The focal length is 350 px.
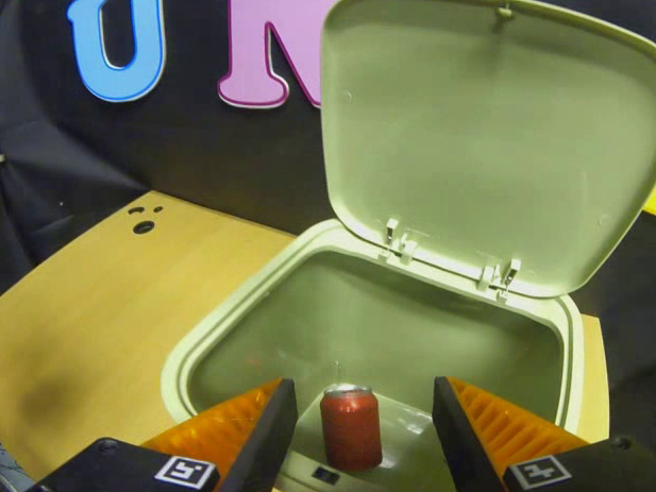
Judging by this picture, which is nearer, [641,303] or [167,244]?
[641,303]

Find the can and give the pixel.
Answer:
[351, 428]

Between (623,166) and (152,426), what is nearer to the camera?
(623,166)

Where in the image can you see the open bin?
(184, 357)

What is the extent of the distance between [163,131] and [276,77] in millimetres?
310

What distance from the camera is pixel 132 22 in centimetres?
37.0

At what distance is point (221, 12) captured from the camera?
1.100 feet

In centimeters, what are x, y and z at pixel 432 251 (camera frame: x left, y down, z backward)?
(-7.0, 0.4, -22.6)

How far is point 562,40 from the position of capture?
9.4 cm

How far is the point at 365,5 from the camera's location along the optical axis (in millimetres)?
130

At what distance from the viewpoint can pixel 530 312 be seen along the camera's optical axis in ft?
0.63

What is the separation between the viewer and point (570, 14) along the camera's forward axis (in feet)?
0.27

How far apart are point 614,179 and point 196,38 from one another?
515mm

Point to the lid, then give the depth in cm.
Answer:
(501, 137), 14.7 cm

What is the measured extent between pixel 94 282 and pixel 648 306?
39.60 inches

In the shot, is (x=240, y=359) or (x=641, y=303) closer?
(x=240, y=359)

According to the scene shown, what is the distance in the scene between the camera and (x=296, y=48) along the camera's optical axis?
346mm

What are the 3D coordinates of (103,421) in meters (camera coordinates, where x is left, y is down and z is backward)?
(0.308, 0.262, -0.326)

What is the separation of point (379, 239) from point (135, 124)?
0.62 meters

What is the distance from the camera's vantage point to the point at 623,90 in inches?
3.57
